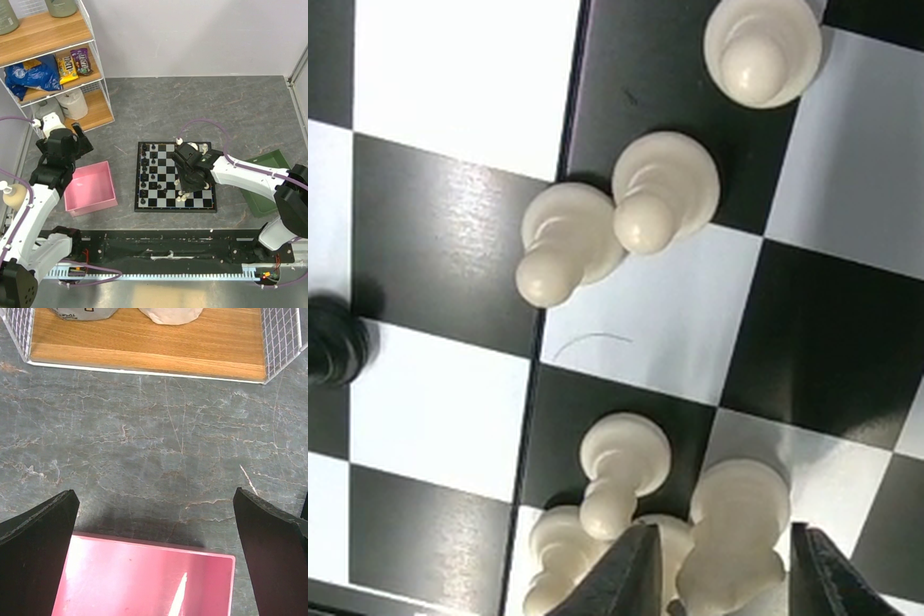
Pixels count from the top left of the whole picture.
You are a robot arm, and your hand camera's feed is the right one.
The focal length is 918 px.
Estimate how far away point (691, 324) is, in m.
0.15
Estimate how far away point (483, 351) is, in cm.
15.7
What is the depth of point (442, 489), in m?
0.17
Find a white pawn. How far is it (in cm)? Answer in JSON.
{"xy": [735, 535], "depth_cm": 15.5}
